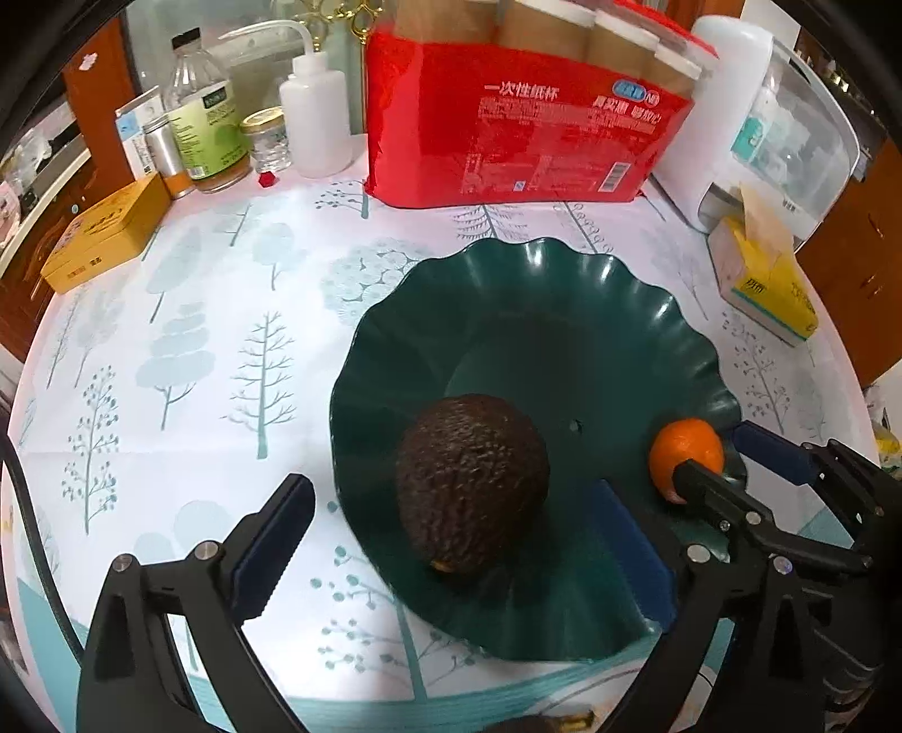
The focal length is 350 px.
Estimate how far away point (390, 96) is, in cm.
15.9
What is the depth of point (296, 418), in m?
0.17
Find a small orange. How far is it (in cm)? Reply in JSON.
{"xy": [681, 441], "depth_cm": 14.6}
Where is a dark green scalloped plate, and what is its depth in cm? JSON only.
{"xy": [543, 327], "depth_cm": 20.2}
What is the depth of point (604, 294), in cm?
21.0
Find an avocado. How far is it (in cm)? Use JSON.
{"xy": [471, 472], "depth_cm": 10.9}
